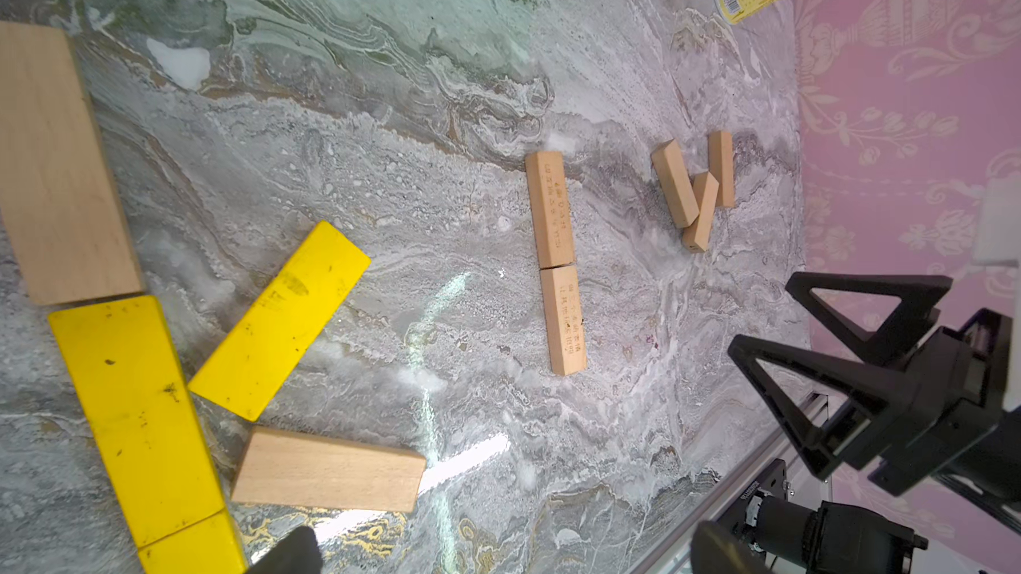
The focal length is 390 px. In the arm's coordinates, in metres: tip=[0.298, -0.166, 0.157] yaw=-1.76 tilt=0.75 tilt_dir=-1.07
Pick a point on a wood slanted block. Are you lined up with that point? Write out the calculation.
Wood slanted block: pixel (331, 471)
Where the gripper would land, going straight down: (353, 417)
Offset right in the picture ≈ -0.014 m
Offset up in the picture ≈ -0.020 m
Picture right, in the arm's axes = (cos(yaw), sin(yaw)) = (cos(-1.76), sin(-1.76)) = (-0.188, -0.982)
Picture up, in the arm's axes = (-sin(yaw), cos(yaw)) = (0.982, -0.188)
Move = offset right × picture right + offset up × picture up = -0.014 × (-0.188, -0.982) + (-0.020) × (0.982, -0.188) = (-0.017, 0.018) m
Goal = tip + move = (0.298, -0.166) + (-0.017, 0.018) = (0.281, -0.148) m
Distance to move = √((-0.017)² + 0.018²) = 0.025 m
Lined up (within 0.02 m)? 0.025 ≥ 0.02, so no
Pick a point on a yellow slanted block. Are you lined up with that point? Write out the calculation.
Yellow slanted block: pixel (280, 322)
Where the gripper would land, going straight down: (353, 417)
Offset right in the picture ≈ -0.036 m
Offset up in the picture ≈ 0.049 m
Picture right, in the arm's axes = (cos(yaw), sin(yaw)) = (cos(-1.76), sin(-1.76)) = (-0.188, -0.982)
Picture up, in the arm's axes = (-sin(yaw), cos(yaw)) = (0.982, -0.188)
Move = offset right × picture right + offset up × picture up = -0.036 × (-0.188, -0.982) + 0.049 × (0.982, -0.188) = (0.055, 0.026) m
Goal = tip + move = (0.298, -0.166) + (0.055, 0.026) = (0.353, -0.140) m
Distance to move = √(0.055² + 0.026²) = 0.061 m
Lined up (within 0.02 m)? 0.061 ≥ 0.02, so no
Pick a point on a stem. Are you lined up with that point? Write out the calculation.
Stem: pixel (135, 414)
Where the gripper would land, going straight down: (353, 417)
Offset right in the picture ≈ -0.086 m
Offset up in the picture ≈ 0.016 m
Picture right, in the arm's axes = (cos(yaw), sin(yaw)) = (cos(-1.76), sin(-1.76)) = (-0.188, -0.982)
Picture up, in the arm's axes = (-sin(yaw), cos(yaw)) = (0.982, -0.188)
Move = offset right × picture right + offset up × picture up = -0.086 × (-0.188, -0.982) + 0.016 × (0.982, -0.188) = (0.032, 0.081) m
Goal = tip + move = (0.298, -0.166) + (0.032, 0.081) = (0.330, -0.085) m
Distance to move = √(0.032² + 0.081²) = 0.087 m
Lined up (within 0.02 m)? 0.087 ≥ 0.02, so no
